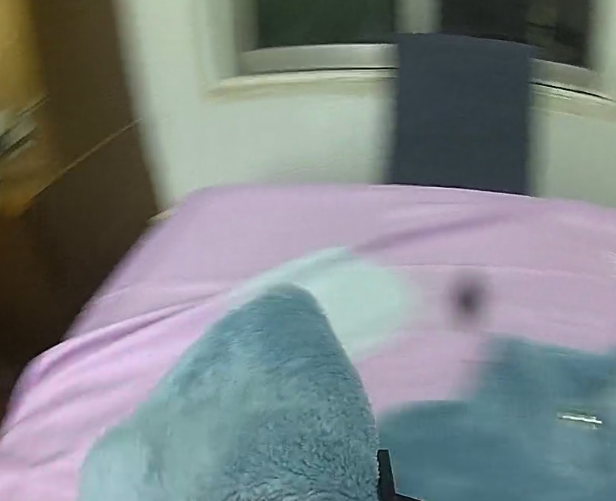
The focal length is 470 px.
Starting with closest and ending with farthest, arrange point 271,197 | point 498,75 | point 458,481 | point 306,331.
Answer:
point 306,331
point 458,481
point 271,197
point 498,75

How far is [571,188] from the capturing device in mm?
1180

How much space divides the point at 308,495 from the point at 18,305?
1229 mm

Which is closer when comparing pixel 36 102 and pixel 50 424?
pixel 50 424

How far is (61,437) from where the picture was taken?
0.945 feet

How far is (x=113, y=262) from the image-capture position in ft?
3.965

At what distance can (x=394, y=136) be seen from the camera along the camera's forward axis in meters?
1.156

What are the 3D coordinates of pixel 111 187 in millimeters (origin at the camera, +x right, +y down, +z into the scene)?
(-535, -191, 1194)

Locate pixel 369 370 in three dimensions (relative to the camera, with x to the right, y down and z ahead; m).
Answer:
(0.044, 0.086, 0.325)

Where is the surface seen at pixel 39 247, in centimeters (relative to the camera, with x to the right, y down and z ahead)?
(-60.8, -3.5, 93.5)

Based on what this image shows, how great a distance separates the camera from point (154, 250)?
1.628 feet

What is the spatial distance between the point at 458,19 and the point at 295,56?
18.83 inches

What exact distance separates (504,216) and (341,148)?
86.6cm

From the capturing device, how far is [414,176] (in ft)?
3.833

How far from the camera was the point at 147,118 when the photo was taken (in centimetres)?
134.3

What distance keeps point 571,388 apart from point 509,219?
10.52 inches

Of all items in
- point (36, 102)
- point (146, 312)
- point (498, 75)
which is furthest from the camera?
point (498, 75)

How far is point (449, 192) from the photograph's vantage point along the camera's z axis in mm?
539

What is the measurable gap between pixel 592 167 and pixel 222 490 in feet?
4.444

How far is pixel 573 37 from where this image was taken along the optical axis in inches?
42.30

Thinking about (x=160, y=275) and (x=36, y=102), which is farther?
(x=36, y=102)

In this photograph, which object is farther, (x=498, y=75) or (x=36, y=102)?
(x=498, y=75)

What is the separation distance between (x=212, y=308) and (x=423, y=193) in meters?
0.285
